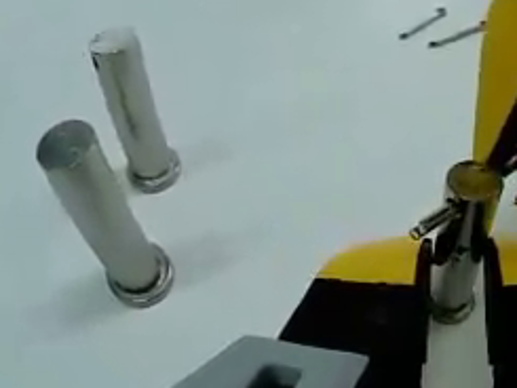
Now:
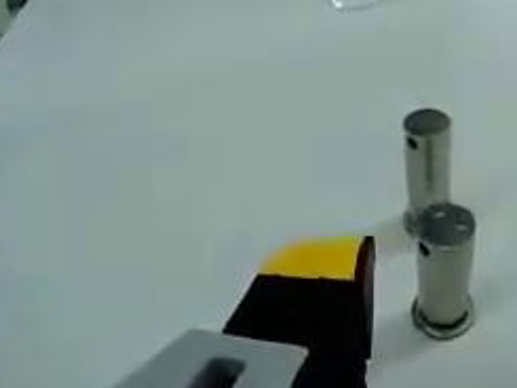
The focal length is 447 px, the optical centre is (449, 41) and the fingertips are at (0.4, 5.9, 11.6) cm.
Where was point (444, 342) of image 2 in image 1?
[136, 310]
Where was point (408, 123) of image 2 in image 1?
[91, 45]
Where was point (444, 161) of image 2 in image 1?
[132, 89]
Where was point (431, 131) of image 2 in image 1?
[108, 54]
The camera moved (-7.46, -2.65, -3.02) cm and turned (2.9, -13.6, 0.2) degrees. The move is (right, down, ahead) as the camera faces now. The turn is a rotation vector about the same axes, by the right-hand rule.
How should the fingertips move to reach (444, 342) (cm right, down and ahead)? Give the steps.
Match in image 1: (136, 310)
Lens distortion: too large to triangulate
Depth ~ 15.0 cm
Right of the camera ~ -0.2 cm
Down from the camera ~ 12.1 cm
Offset = (right, down, depth) - fingertips = (-0.2, 12.1, 15.0) - (0.4, 5.9, 11.6) = (-0.6, 6.2, 3.4) cm
Would closing now pinch that exact spot? no
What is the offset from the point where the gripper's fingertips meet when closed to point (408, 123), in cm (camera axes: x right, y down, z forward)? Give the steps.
Match in image 1: (91, 45)
Lens distortion: too large to triangulate
Depth ~ 18.0 cm
Right of the camera = (x - centre x) * depth / focal length = (408 - 449) * 18.0 / 447 = -1.7 cm
Down from the camera = (y - centre y) * depth / focal length = (123 - 41) * 18.0 / 447 = 3.3 cm
Offset = (right, down, depth) - fingertips = (-1.7, 3.3, 18.0) - (0.4, 5.9, 11.6) = (-2.1, -2.6, 6.4) cm
Would closing now pinch that exact spot? no
